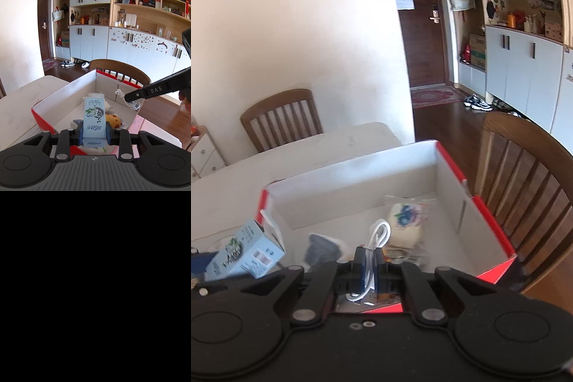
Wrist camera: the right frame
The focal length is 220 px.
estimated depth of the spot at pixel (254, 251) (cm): 14.8
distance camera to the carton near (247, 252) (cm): 14.4
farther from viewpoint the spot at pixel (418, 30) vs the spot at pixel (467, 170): spot at pixel (418, 30)
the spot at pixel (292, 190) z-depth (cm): 31.5
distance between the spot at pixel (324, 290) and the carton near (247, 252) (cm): 11.6
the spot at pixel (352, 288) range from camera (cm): 9.3
